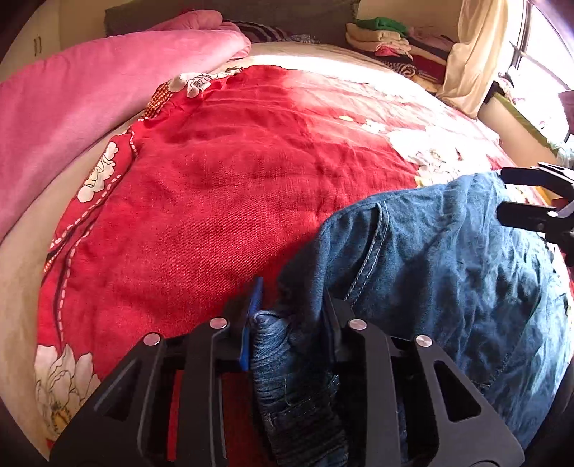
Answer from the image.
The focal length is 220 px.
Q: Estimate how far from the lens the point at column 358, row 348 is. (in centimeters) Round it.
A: The camera is 7 centimeters from the point at column 358, row 348.
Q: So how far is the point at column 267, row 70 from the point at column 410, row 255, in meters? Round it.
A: Somewhere around 0.40 meters.
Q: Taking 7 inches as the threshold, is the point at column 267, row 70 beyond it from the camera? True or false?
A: true
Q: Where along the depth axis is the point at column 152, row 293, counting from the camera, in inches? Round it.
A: I'd estimate 4 inches.
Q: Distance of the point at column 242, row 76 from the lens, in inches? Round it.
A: About 13 inches.
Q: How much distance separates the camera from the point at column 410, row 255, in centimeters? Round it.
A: 12 centimeters from the camera.
